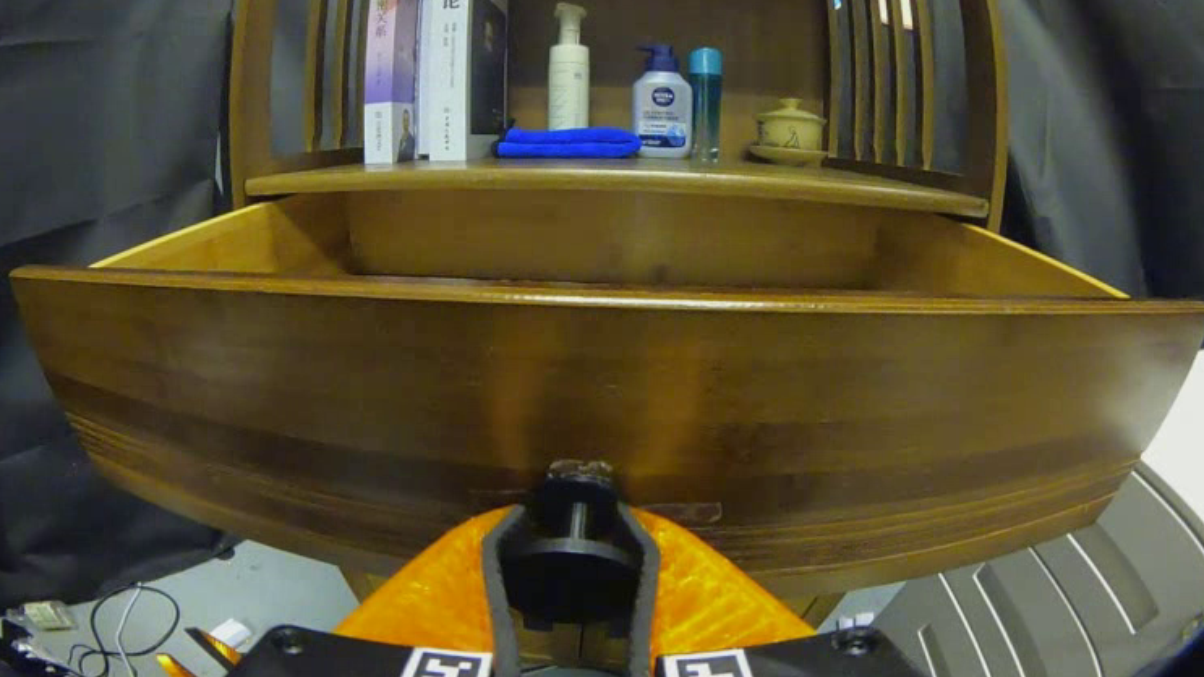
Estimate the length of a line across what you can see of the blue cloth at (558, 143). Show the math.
Physical size: about 13.1 cm
Opposite edges: (499, 143), (639, 143)
Apparent size = 639 - 499 = 140 px
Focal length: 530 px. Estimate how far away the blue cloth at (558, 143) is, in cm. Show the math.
Distance from the camera = focal length * physical size / apparent size = 530 * 13.1 / 140 = 49.6 cm
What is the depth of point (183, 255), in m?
0.25
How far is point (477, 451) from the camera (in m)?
0.14
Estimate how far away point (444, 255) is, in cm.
43.5
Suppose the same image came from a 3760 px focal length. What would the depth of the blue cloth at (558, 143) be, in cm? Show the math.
Distance from the camera = focal length * physical size / apparent size = 3760 * 13.1 / 140 = 351.8 cm
